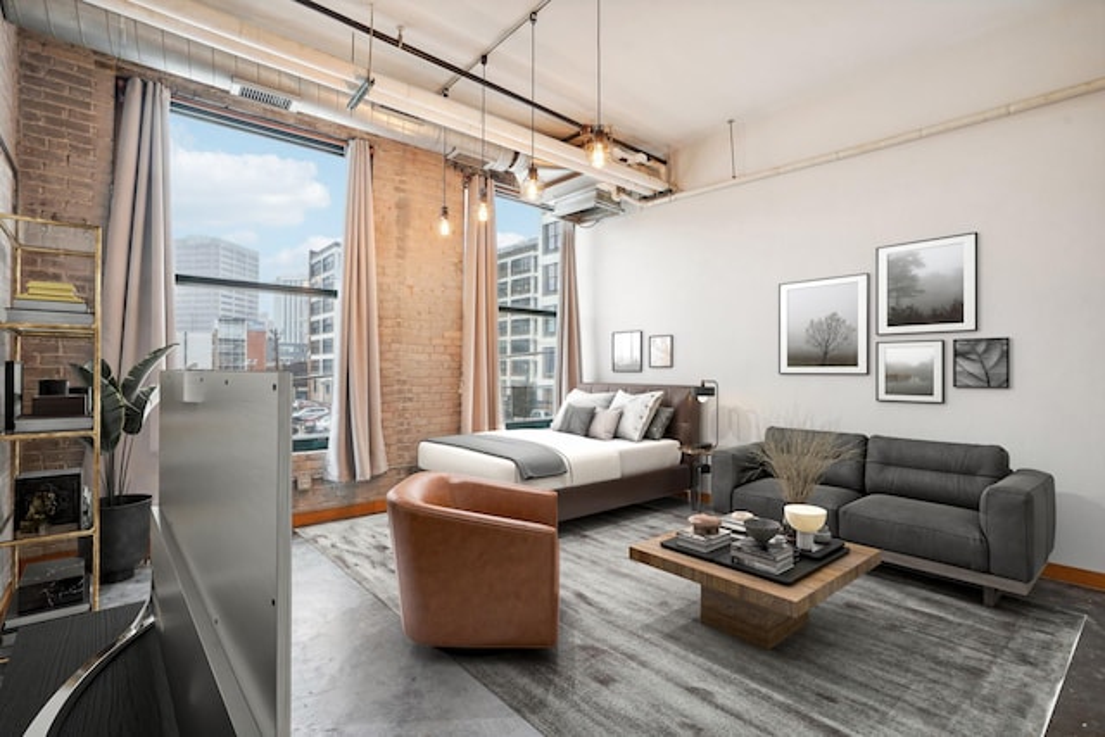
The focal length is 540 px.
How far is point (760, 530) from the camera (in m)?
2.523
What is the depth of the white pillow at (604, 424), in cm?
516.8
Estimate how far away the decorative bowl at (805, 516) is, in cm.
263.7
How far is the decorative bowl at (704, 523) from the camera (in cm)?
280.1
